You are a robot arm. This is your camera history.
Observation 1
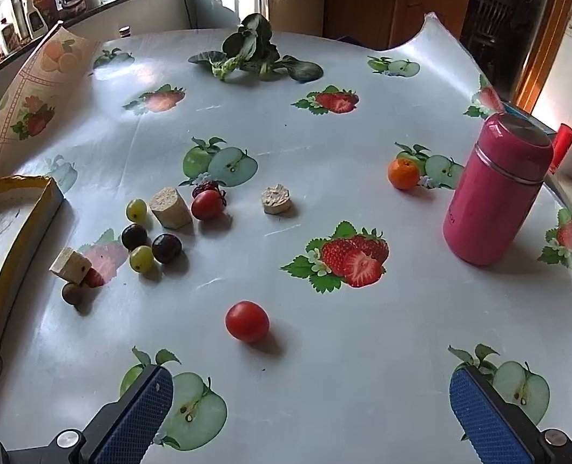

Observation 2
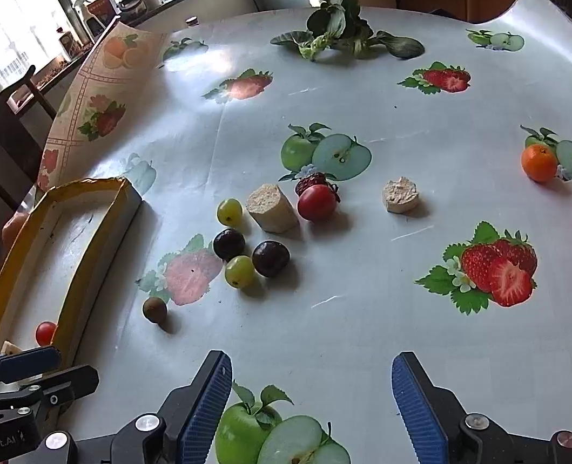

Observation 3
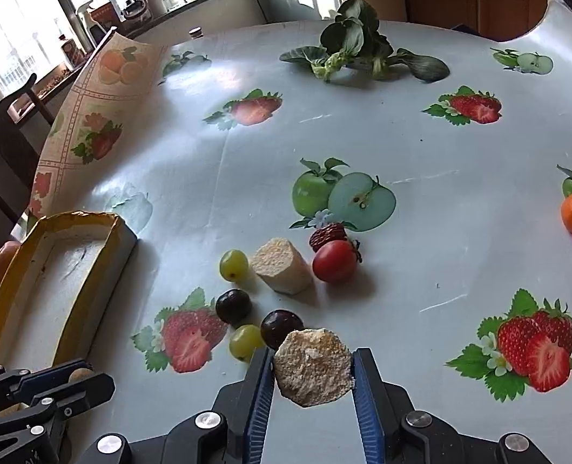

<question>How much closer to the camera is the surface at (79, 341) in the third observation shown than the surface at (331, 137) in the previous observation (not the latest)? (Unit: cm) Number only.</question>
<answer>8.4</answer>
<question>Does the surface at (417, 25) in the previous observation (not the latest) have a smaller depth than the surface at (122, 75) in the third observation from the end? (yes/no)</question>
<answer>Yes.</answer>
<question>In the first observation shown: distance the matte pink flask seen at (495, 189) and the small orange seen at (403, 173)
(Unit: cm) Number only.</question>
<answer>12.2</answer>
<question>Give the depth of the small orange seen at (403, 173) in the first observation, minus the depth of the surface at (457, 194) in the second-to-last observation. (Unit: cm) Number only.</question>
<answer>7.7</answer>
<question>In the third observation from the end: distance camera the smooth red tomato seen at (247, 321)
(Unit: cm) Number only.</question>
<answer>23.4</answer>
